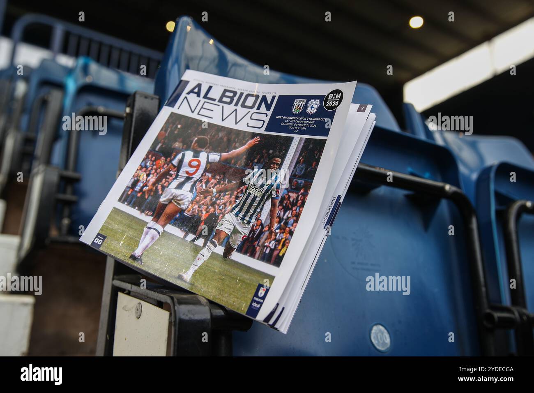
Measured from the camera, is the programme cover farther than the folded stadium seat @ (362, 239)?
no
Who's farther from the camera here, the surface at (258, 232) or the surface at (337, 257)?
surface at (337, 257)
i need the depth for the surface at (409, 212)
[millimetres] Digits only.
678
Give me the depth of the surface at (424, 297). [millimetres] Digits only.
637
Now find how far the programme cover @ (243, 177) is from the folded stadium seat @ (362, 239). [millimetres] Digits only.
228
